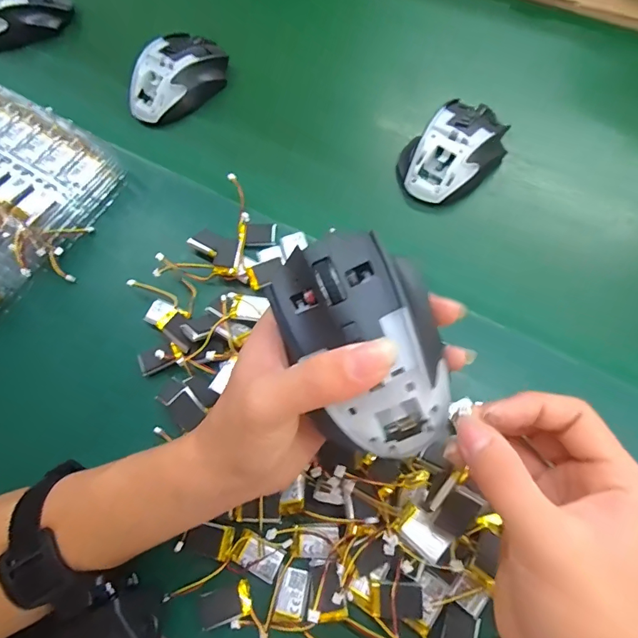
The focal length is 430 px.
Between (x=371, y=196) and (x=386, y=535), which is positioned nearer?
(x=386, y=535)

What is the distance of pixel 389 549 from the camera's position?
0.251m

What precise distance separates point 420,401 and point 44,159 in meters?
0.395

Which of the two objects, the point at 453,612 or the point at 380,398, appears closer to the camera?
the point at 380,398

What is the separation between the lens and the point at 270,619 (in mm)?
266

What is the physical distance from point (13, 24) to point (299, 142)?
15.12 inches

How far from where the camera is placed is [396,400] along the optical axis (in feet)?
0.640

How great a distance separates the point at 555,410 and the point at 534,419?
0.40 inches

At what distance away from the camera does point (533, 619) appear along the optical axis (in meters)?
0.170

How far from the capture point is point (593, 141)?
0.726 meters

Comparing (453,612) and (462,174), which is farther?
(462,174)

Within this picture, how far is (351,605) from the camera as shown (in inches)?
10.29

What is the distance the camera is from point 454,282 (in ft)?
3.017

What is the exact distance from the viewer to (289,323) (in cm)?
19.6

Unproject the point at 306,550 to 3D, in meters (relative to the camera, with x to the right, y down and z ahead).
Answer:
(-0.008, 0.150, 0.279)

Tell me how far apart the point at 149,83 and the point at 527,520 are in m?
0.485

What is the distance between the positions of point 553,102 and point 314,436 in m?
0.735

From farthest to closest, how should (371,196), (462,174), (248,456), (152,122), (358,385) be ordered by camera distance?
(371,196)
(152,122)
(462,174)
(248,456)
(358,385)

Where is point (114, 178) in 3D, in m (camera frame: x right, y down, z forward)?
(-0.189, -0.129, 0.396)

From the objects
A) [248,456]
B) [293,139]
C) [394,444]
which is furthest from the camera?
[293,139]

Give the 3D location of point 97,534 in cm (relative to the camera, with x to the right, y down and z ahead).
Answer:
(-11.7, 11.3, 22.6)

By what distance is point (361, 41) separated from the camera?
0.648 metres

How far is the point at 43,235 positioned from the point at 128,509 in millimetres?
262
